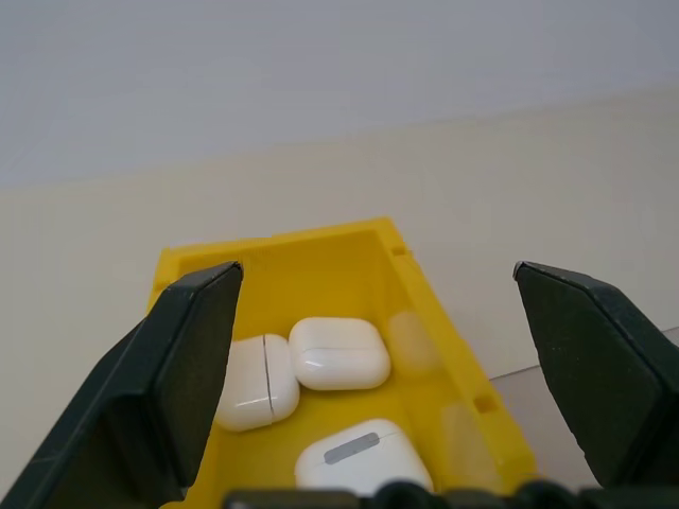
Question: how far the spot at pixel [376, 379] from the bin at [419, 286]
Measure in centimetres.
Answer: Close to 5.6 centimetres.

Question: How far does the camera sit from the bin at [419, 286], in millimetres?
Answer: Roughly 180 millimetres from the viewpoint.

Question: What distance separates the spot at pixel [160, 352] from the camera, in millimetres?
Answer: The camera is 62 millimetres from the spot at pixel [160, 352].

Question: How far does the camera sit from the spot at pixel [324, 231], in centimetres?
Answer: That's 21.9 centimetres.

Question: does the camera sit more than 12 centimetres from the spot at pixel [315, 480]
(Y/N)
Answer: Y

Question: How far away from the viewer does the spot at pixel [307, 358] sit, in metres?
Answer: Approximately 0.204 metres.

